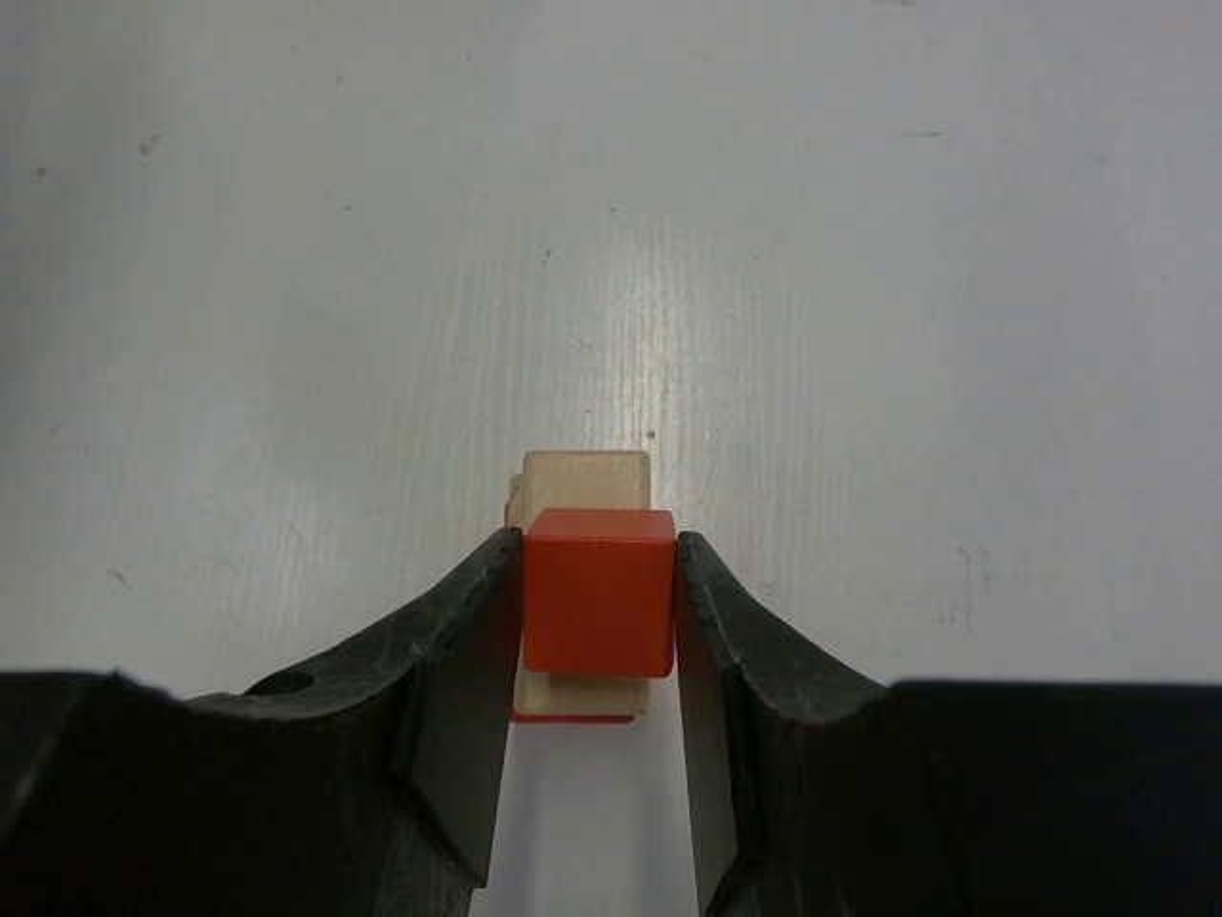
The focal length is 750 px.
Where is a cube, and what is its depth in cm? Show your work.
Location: (600, 564)
Edge pixels: (597, 672), (600, 510)
Size in pixels = sqrt((600 - 597)^2 + (672 - 510)^2) = 162 px
True size: about 3.3 cm
Depth = focal length * true size / size in pixels = 750 * 3.3 / 162 = 15.3 cm
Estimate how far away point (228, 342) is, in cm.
26.1
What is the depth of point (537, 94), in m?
0.291
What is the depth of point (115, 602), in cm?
23.6
